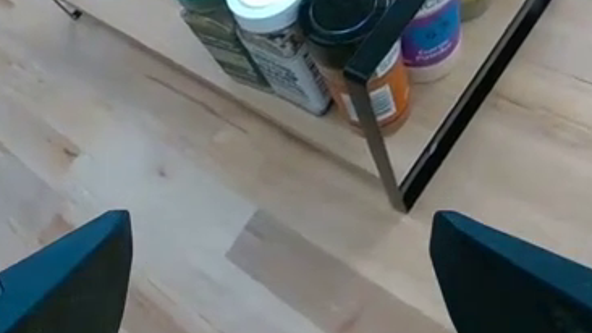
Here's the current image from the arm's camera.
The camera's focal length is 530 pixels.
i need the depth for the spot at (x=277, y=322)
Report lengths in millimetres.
355 millimetres
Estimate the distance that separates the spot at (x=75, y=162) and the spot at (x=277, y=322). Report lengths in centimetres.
23.8 centimetres
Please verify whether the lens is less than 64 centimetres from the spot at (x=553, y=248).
Yep
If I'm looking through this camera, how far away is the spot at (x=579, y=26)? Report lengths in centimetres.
37.3 centimetres
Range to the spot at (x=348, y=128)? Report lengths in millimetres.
344 millimetres
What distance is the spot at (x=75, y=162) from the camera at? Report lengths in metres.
0.456 metres
